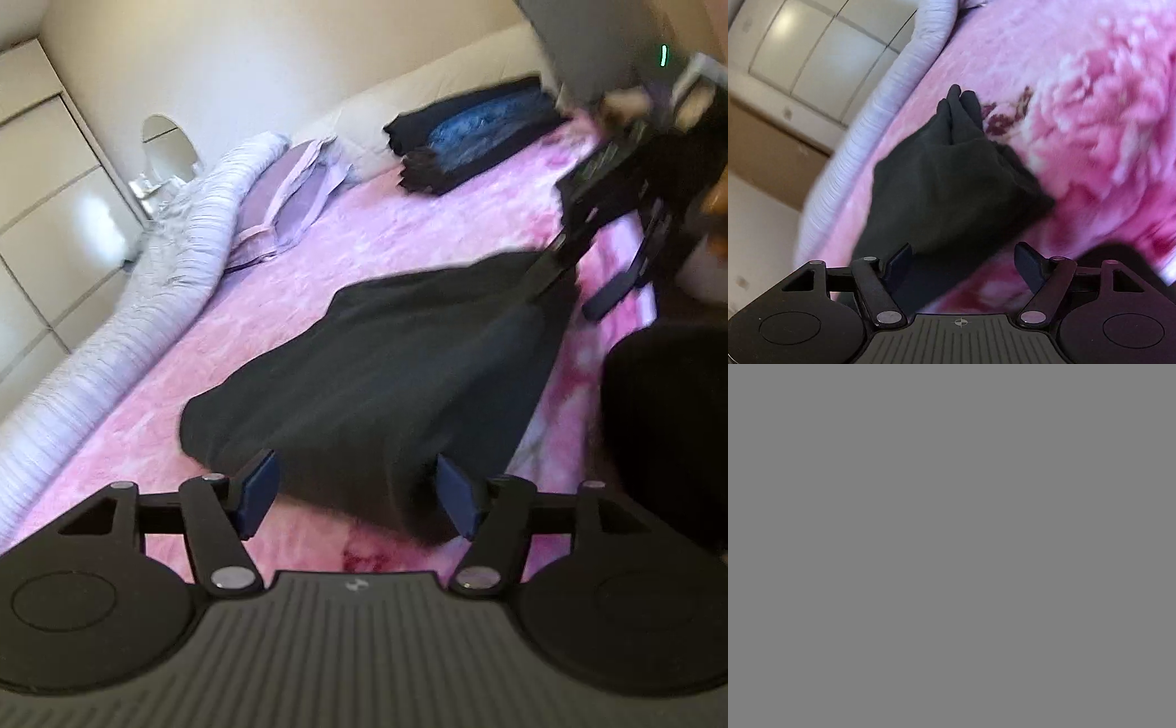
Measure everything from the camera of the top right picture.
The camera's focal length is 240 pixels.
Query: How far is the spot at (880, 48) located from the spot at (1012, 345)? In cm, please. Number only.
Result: 226.3
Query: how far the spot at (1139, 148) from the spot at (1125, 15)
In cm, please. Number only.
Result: 17.3
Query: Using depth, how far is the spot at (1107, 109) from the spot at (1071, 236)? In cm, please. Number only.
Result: 10.1
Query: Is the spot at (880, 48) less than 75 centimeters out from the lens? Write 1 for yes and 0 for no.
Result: 0
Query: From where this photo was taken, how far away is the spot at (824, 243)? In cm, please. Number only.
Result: 111.7
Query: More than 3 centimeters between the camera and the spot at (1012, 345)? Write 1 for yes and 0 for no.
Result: 1
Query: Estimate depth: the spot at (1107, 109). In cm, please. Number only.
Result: 15.3
